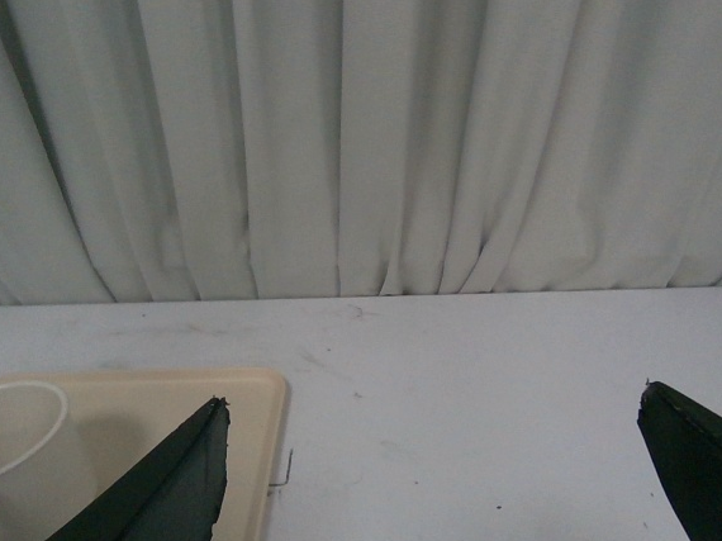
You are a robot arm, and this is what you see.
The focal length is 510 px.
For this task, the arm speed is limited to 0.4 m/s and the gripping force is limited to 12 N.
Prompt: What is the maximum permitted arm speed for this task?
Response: 0.4 m/s

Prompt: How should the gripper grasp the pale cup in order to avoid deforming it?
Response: Gently, with light pressure on its sides

Prompt: Depth reading at pixel column 696, row 335? No need to be exact.
Response: 55 cm.

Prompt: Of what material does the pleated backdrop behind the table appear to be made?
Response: Fabric

Prompt: Find the distance between the spot at column 240, row 394 and the camera. No need to be exact.
Response: 48 cm.

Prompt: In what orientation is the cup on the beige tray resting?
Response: Upright

